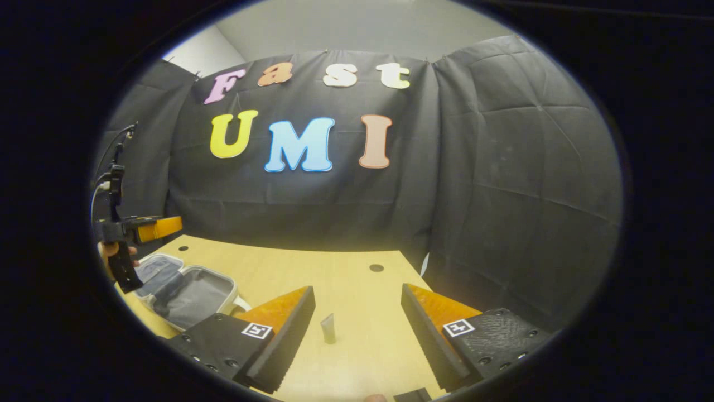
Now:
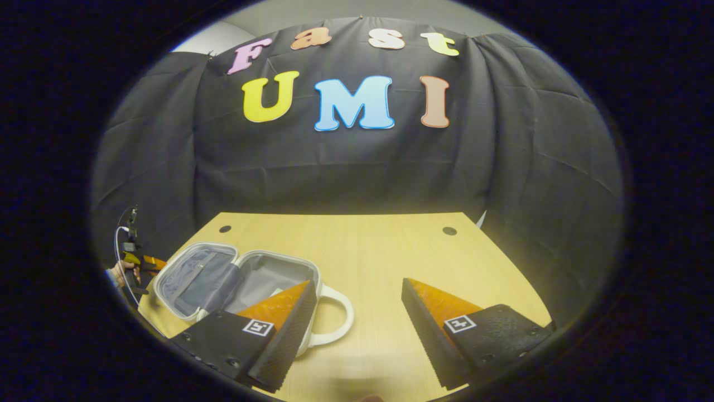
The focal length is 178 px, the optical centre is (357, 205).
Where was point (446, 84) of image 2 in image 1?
[389, 121]
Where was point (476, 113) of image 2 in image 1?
[419, 149]
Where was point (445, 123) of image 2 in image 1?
[384, 163]
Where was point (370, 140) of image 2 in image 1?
[310, 182]
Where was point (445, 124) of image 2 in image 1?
[384, 164]
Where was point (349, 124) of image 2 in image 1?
[293, 166]
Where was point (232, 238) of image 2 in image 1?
[187, 256]
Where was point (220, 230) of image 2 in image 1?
[179, 248]
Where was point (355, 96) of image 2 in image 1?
[300, 139]
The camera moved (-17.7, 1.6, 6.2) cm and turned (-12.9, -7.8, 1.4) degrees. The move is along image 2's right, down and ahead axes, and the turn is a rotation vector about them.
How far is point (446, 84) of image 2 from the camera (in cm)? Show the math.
Same point in image 1: (389, 121)
Lens distortion: too large to triangulate
Depth by eye ≈ 58.6 cm
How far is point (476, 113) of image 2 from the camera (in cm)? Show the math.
Same point in image 1: (419, 149)
Lens distortion: too large to triangulate
Depth by eye ≈ 61.0 cm
